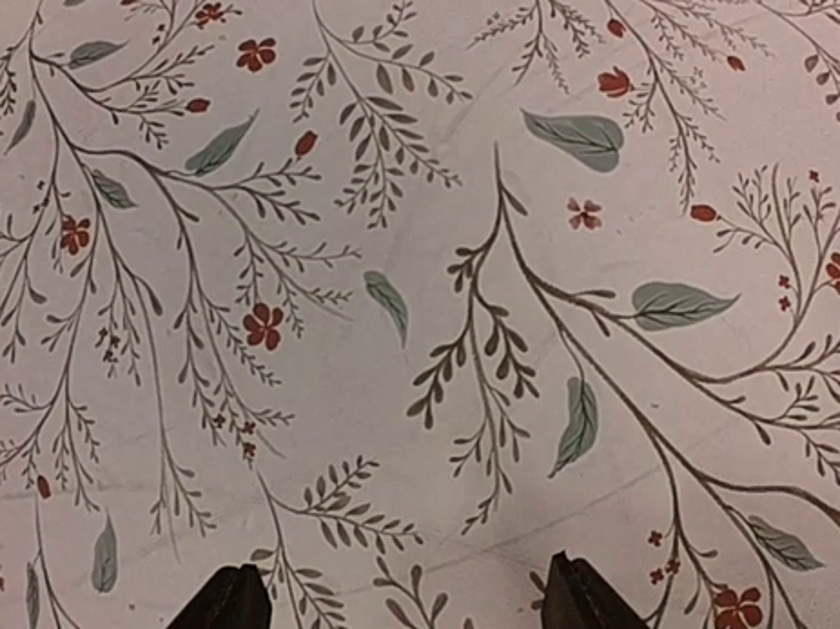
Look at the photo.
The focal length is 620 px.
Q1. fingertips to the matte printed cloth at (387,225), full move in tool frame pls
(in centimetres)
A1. Left: 0.2 centimeters, then up: 2.1 centimeters, then forward: 11.5 centimeters

